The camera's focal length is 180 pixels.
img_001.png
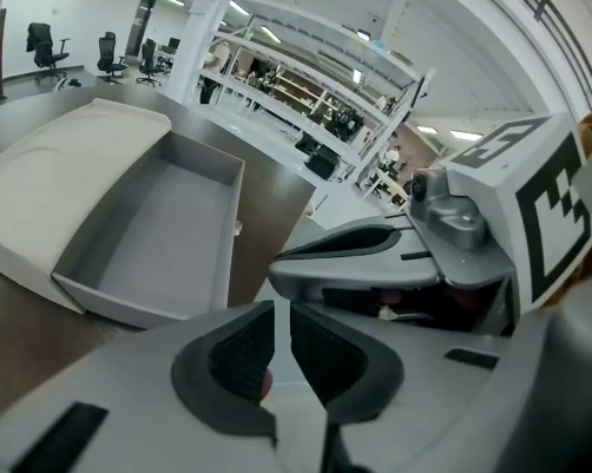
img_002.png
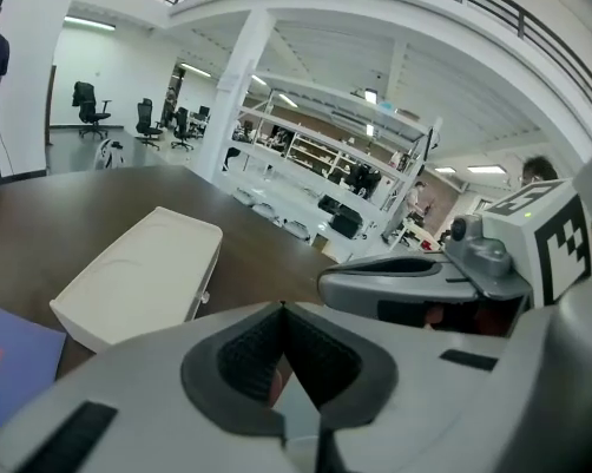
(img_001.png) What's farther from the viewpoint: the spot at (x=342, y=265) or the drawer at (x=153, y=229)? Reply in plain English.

Out of the spot at (x=342, y=265) and the drawer at (x=153, y=229), the one further from the camera is the drawer at (x=153, y=229).

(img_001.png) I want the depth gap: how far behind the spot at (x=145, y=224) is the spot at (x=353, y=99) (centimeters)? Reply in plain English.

The camera's distance to the spot at (x=353, y=99) is greater than its distance to the spot at (x=145, y=224) by 98.6 centimeters.

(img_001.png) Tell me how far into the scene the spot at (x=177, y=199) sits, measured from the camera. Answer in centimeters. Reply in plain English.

The spot at (x=177, y=199) lies at roughly 20.7 centimeters from the camera.

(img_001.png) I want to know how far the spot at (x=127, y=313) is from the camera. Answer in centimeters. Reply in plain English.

Along the camera's viewing axis, the spot at (x=127, y=313) is 9.2 centimeters out.

